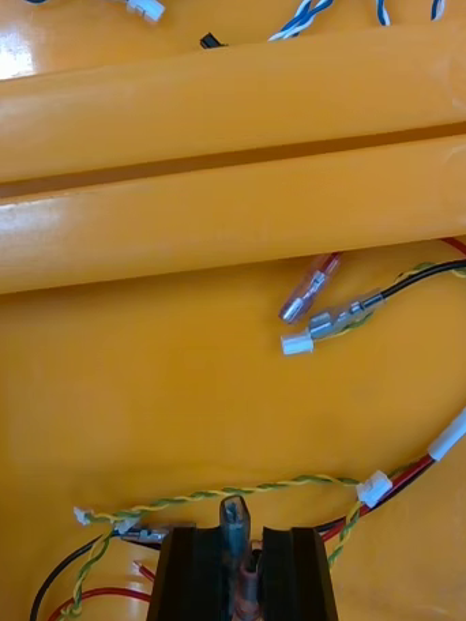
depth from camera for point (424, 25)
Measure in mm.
74 mm
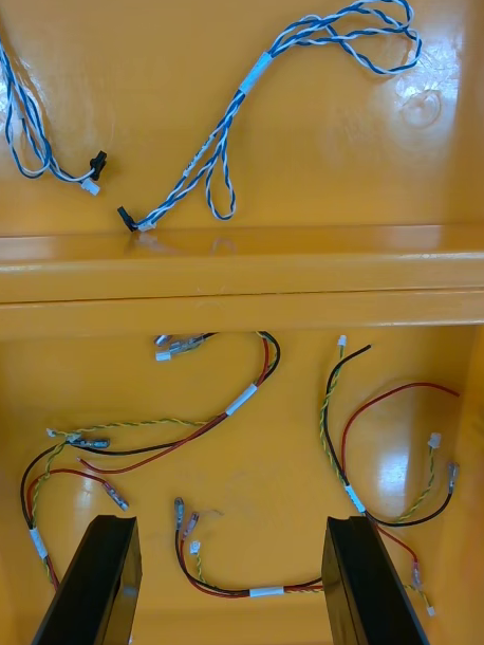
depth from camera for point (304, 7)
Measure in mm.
188 mm
